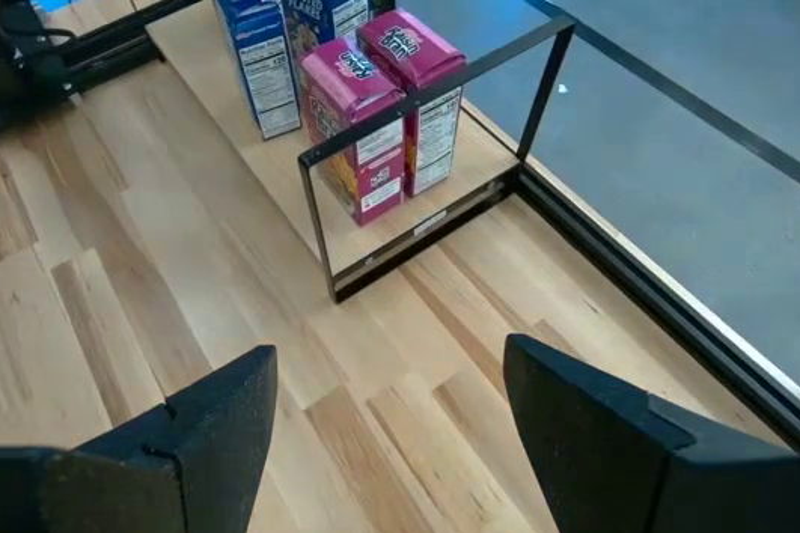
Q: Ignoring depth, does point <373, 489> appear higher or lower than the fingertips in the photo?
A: lower
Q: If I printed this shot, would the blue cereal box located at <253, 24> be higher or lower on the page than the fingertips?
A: higher
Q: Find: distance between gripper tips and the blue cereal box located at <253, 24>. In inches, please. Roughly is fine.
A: 13 inches
